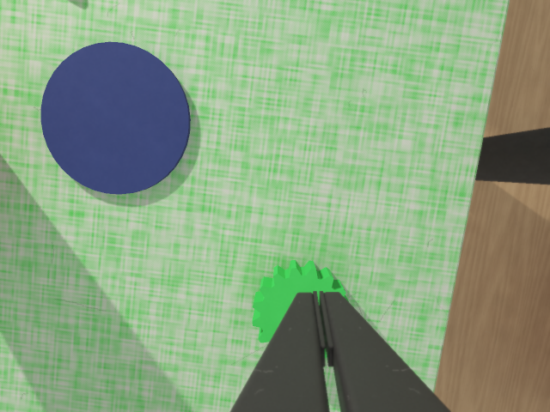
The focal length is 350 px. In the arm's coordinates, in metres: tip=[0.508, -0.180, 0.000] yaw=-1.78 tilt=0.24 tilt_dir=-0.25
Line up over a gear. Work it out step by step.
Gear: pixel (285, 293)
Spot straight below the gripper: (302, 242)
Gap right in the picture ≈ -0.012 m
Gap up in the picture ≈ -0.027 m
Picture right, in the arm's axes = (cos(yaw), sin(yaw)) = (cos(-1.78), sin(-1.78)) = (-0.208, -0.978)
Picture up, in the arm's axes = (-sin(yaw), cos(yaw)) = (0.978, -0.208)
Move = gap right × picture right + gap up × picture up = -0.012 × (-0.208, -0.978) + (-0.027) × (0.978, -0.208) = (-0.024, 0.017) m
Goal = tip + move = (0.508, -0.180) + (-0.024, 0.017) = (0.484, -0.163) m
Distance to move = √((-0.024)² + 0.017²) = 0.029 m
Lined up before moving (within 0.02 m)? 0.029 ≥ 0.02, so no
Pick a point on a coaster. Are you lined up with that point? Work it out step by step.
Coaster: pixel (115, 118)
Spot straight below the gripper: (302, 242)
Gap right in the picture ≈ -0.111 m
Gap up in the picture ≈ 0.079 m
Picture right, in the arm's axes = (cos(yaw), sin(yaw)) = (cos(-1.78), sin(-1.78)) = (-0.208, -0.978)
Picture up, in the arm's axes = (-sin(yaw), cos(yaw)) = (0.978, -0.208)
Move = gap right × picture right + gap up × picture up = -0.111 × (-0.208, -0.978) + 0.079 × (0.978, -0.208) = (0.100, 0.092) m
Goal = tip + move = (0.508, -0.180) + (0.100, 0.092) = (0.608, -0.088) m
Distance to move = √(0.100² + 0.092²) = 0.136 m
Lined up (within 0.02 m)? 0.136 ≥ 0.02, so no
